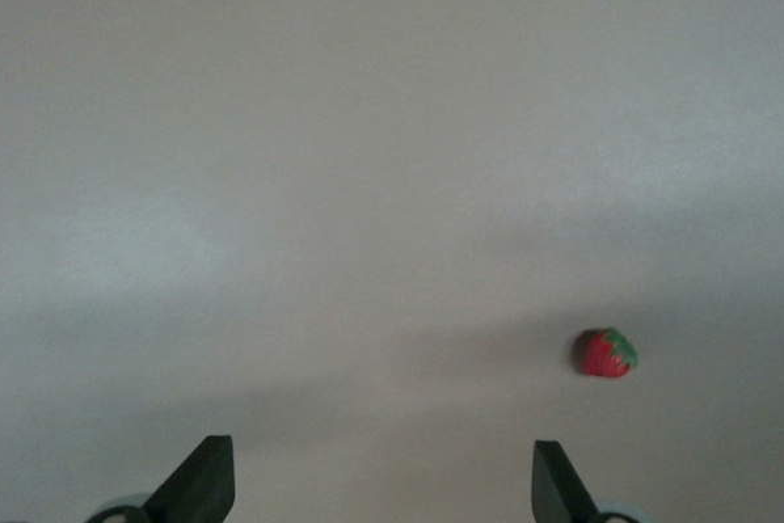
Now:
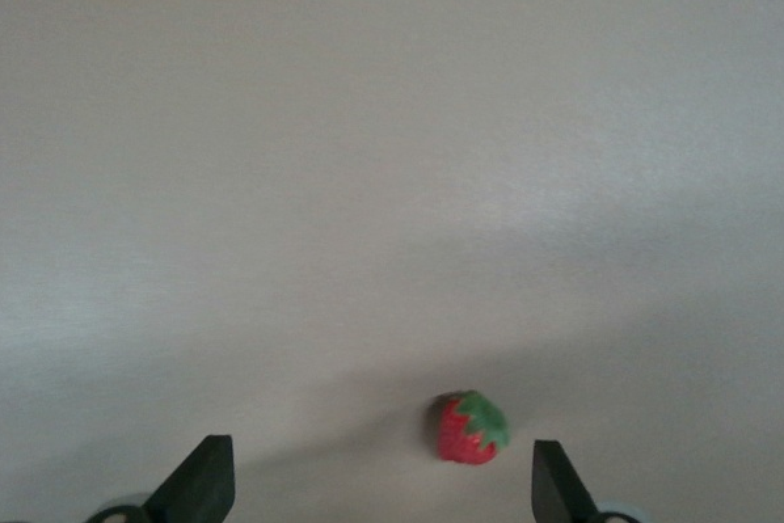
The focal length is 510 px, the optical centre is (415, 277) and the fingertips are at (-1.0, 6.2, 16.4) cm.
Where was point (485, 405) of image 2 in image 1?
[622, 337]
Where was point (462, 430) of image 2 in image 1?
[607, 353]
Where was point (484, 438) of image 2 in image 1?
[622, 359]
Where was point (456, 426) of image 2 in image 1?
[603, 350]
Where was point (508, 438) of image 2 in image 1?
[637, 361]
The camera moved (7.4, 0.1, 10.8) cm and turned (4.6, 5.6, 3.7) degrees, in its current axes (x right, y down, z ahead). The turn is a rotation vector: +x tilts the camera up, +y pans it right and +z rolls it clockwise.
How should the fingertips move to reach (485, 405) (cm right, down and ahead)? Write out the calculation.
Match in image 1: (622, 337)
Lens distortion: small
Without the rotation = (622, 337) rotated by (-4.6, -5.6, -3.7) degrees = (573, 365)
Parallax in x = 573 - 485 = 88 px
Pixels from centre = 573 - 415 = 158 px
Depth = (focal length · move right - pixels from centre · move ahead) / parallax = (510 · 7.4 - 158 · 10.8) / 88 = (3774 - 1706.4) / 88 = 2067.6 / 88 = 23.5 cm
Right of the camera = (x - centre x) · depth / focal length = (485 - 415) · 23.5 / 510 = 3.2 cm
Down from the camera = (y - centre y) · depth / focal length = (405 - 277) · 23.5 / 510 = 5.9 cm
Offset = (right, down, depth) - fingertips = (3.2, 5.9, 23.5) - (-1.0, 6.2, 16.4) = (4.2, -0.3, 7.1) cm
Between the fingers? no
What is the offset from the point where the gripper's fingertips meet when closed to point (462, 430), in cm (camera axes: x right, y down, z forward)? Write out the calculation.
Match in image 1: (607, 353)
Lens distortion: small
Without the rotation = (607, 353) rotated by (-4.6, -5.6, -3.7) degrees = (560, 382)
Parallax in x = 560 - 462 = 98 px
Pixels from centre = 560 - 415 = 145 px
Depth = (focal length · move right - pixels from centre · move ahead) / parallax = (510 · 7.4 - 145 · 10.8) / 98 = (3774 - 1566) / 98 = 2208 / 98 = 22.5 cm
Right of the camera = (x - centre x) · depth / focal length = (462 - 415) · 22.5 / 510 = 2.1 cm
Down from the camera = (y - centre y) · depth / focal length = (430 - 277) · 22.5 / 510 = 6.8 cm
Offset = (right, down, depth) - fingertips = (2.1, 6.8, 22.5) - (-1.0, 6.2, 16.4) = (3.1, 0.6, 6.1) cm
Between the fingers? no
